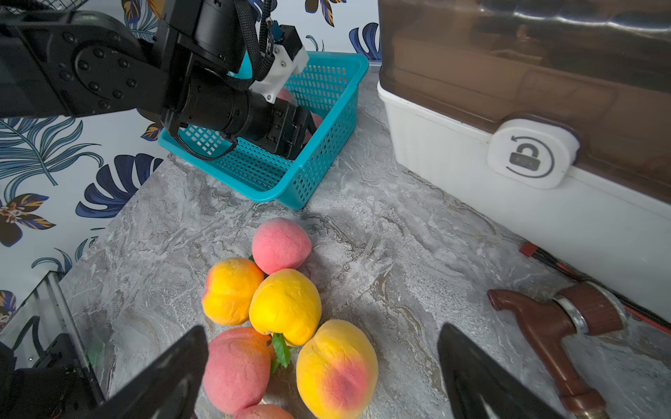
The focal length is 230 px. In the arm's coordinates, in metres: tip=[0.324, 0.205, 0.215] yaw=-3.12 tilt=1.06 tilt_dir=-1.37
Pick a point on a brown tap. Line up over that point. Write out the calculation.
Brown tap: pixel (585, 310)
Spot straight below the gripper: (377, 356)
Offset right in the image ~ 0.177 m
Offset up in the image ~ 0.031 m
Image right, in the arm's axes = (cos(yaw), sin(yaw)) = (cos(-3.12), sin(-3.12)) = (-1.000, -0.022)
Image up, in the arm's axes = (-sin(yaw), cos(yaw)) = (0.022, -1.000)
Move = offset right * image right + offset up * image up = 0.177 * (-1.000, -0.022) + 0.031 * (0.022, -1.000) = (-0.176, -0.035) m
Target = tip + move = (0.324, 0.205) + (-0.176, -0.035) = (0.148, 0.170) m
Length of the move = sqrt((-0.176)**2 + (-0.035)**2) = 0.179 m
Lined up already (within 0.02 m)? 0.179 >= 0.02, so no
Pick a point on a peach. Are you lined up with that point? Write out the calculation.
Peach: pixel (336, 365)
Spot straight below the gripper: (377, 356)
Offset right in the image ~ -0.032 m
Offset up in the image ~ -0.008 m
Image right, in the arm's axes = (cos(yaw), sin(yaw)) = (cos(-3.12), sin(-3.12)) = (-1.000, -0.022)
Image up, in the arm's axes = (-sin(yaw), cos(yaw)) = (0.022, -1.000)
Move = offset right * image right + offset up * image up = -0.032 * (-1.000, -0.022) + (-0.008) * (0.022, -1.000) = (0.032, 0.009) m
Target = tip + move = (0.324, 0.205) + (0.032, 0.009) = (0.356, 0.214) m
Length of the move = sqrt(0.032**2 + 0.009**2) = 0.033 m
Lined up (within 0.02 m)? 0.033 >= 0.02, so no
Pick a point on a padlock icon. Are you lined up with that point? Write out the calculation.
Padlock icon: pixel (520, 159)
Spot straight below the gripper: (377, 356)
Offset right in the image ~ 0.130 m
Offset up in the image ~ 0.114 m
Image right, in the arm's axes = (cos(yaw), sin(yaw)) = (cos(-3.12), sin(-3.12)) = (-1.000, -0.022)
Image up, in the arm's axes = (-sin(yaw), cos(yaw)) = (0.022, -1.000)
Move = offset right * image right + offset up * image up = 0.130 * (-1.000, -0.022) + 0.114 * (0.022, -1.000) = (-0.127, -0.117) m
Target = tip + move = (0.324, 0.205) + (-0.127, -0.117) = (0.197, 0.088) m
Length of the move = sqrt((-0.127)**2 + (-0.117)**2) = 0.173 m
Lined up (within 0.02 m)? 0.173 >= 0.02, so no
